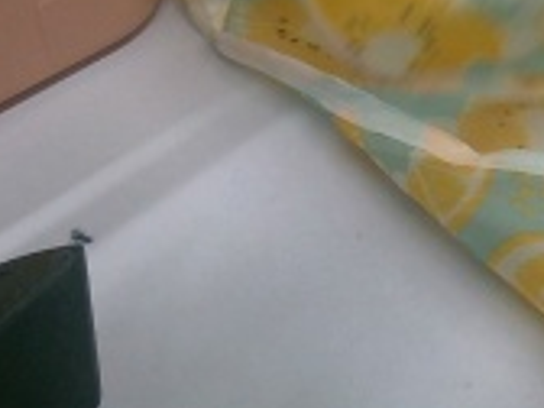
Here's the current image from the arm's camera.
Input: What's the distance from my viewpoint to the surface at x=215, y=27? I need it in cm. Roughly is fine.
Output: Estimated at 19 cm.
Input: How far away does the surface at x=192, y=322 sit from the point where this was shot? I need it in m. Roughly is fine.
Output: 0.14 m.
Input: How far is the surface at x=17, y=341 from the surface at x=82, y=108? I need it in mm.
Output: Best guess: 111 mm.
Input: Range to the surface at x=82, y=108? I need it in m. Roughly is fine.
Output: About 0.18 m.
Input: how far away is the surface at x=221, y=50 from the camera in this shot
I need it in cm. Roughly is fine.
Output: The surface at x=221, y=50 sits about 19 cm away.
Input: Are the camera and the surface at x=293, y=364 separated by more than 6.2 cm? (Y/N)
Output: Y.
